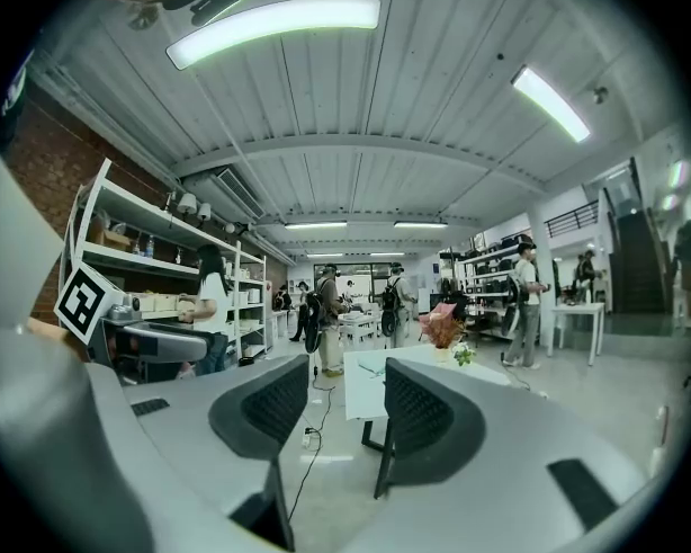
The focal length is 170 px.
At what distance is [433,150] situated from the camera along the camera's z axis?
62.13 inches

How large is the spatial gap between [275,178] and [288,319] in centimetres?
391.9

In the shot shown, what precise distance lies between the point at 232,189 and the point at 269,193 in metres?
0.77

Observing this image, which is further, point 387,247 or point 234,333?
point 387,247

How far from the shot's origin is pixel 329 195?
2.82 m

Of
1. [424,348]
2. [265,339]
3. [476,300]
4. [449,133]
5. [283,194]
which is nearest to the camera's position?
[424,348]

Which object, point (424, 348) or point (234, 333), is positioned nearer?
point (424, 348)

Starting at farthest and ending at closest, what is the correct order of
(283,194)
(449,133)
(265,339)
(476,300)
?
1. (476,300)
2. (265,339)
3. (283,194)
4. (449,133)

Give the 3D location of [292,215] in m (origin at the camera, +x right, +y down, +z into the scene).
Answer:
(-1.142, -1.304, 3.451)

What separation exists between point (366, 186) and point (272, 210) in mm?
1903

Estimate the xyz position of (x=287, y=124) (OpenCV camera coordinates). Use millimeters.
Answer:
(-597, -1581, 1374)

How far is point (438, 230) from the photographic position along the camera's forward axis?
13.247ft

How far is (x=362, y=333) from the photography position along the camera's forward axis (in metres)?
2.55

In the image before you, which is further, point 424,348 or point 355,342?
point 355,342

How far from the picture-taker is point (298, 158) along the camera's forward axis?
190.3 cm

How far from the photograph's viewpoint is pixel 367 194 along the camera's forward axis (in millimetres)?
2816

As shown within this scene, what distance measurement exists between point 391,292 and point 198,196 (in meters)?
3.40

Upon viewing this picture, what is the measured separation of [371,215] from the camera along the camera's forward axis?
136.90 inches

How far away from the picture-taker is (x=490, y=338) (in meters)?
2.92

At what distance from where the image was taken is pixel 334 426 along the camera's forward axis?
1260 millimetres

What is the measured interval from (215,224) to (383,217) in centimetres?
329.1

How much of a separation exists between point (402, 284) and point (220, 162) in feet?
9.97

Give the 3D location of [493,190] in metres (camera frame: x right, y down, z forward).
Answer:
(2.683, -1.554, 2.332)
